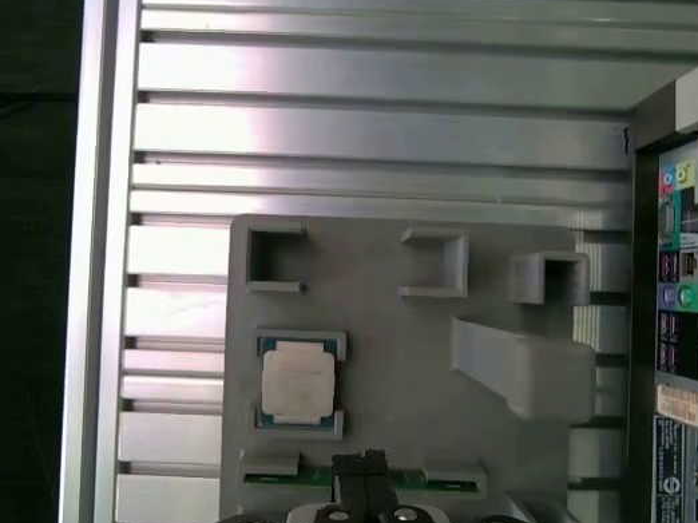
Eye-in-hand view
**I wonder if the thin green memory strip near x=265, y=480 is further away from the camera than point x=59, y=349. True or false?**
false

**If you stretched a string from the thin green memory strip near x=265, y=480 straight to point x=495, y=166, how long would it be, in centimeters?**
24.1 centimeters

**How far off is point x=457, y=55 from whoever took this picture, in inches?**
13.8 inches

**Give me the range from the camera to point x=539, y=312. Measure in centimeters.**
33.8 centimeters

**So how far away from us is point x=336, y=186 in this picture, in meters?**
0.344 meters

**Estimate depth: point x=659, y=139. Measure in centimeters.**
31.2 centimeters

